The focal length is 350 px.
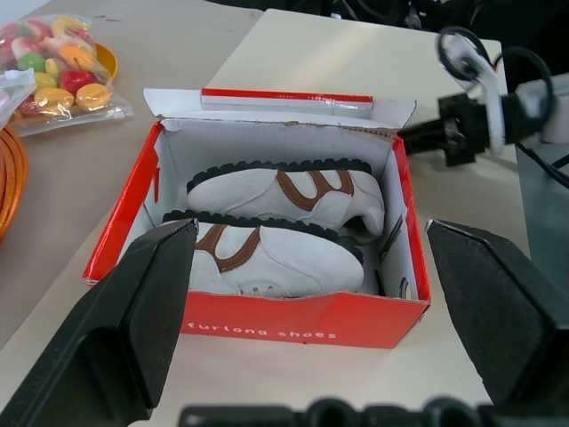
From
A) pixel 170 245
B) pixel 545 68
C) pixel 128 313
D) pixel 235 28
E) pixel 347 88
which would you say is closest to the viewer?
pixel 128 313

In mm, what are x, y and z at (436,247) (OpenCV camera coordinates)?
(42, 9, 96)

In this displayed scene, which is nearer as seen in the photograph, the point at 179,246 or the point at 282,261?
the point at 179,246

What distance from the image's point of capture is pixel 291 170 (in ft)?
0.899

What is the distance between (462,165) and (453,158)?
0.047 metres

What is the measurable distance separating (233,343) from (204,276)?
0.061 metres

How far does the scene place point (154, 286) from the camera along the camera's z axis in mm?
71

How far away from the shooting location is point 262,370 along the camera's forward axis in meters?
0.243

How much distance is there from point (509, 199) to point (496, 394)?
1.075ft

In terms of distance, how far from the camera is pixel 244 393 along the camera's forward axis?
23.4cm

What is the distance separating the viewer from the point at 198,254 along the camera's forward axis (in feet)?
0.775

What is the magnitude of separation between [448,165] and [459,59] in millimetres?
98

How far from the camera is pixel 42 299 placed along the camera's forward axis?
0.908 ft

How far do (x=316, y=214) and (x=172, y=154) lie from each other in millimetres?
136

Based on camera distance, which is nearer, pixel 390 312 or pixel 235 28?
pixel 390 312

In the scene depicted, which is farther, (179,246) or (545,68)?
(545,68)

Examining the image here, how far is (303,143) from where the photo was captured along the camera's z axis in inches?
11.21

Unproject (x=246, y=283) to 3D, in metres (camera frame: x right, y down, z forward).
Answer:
(-0.023, 0.045, 0.227)

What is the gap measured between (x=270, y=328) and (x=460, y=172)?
0.851 feet

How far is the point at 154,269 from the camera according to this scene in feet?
0.236

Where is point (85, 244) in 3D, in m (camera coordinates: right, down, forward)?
(-0.172, 0.026, 0.307)

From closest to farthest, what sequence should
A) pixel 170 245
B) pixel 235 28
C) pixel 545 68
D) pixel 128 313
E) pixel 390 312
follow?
pixel 128 313, pixel 170 245, pixel 390 312, pixel 545 68, pixel 235 28

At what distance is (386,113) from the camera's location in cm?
29.5
